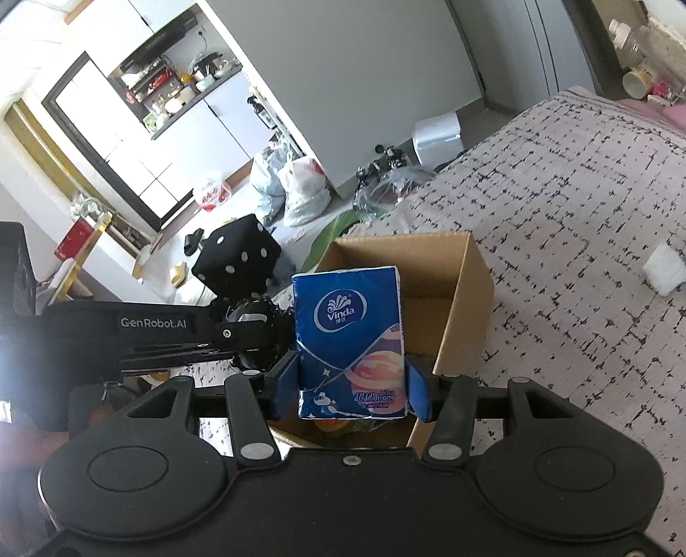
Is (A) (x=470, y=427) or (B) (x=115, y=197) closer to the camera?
(A) (x=470, y=427)

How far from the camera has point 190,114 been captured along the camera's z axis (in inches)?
72.63

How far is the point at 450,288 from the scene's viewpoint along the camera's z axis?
1.001ft

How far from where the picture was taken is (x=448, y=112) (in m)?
1.314

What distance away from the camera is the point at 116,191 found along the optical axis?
2.174 meters

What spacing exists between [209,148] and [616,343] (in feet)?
8.138

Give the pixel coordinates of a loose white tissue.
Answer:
(665, 268)

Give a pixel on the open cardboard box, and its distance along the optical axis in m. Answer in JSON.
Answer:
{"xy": [467, 274], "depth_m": 0.228}

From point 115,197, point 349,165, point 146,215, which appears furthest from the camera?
point 146,215

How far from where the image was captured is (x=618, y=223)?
25.9cm

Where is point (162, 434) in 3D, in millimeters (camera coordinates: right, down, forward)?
(-41, 33, 55)

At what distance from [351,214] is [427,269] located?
1030mm

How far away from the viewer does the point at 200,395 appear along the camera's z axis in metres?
0.082

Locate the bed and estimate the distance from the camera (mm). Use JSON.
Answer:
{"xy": [558, 214], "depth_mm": 311}

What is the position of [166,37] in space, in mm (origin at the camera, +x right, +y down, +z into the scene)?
(-1385, -1826, 1545)

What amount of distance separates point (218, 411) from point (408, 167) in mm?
1126

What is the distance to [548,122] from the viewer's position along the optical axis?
396mm

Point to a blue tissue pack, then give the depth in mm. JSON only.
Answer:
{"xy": [352, 343], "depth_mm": 127}

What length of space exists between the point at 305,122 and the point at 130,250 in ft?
7.252

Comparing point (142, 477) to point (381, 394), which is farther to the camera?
point (381, 394)

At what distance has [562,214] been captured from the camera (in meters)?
0.308
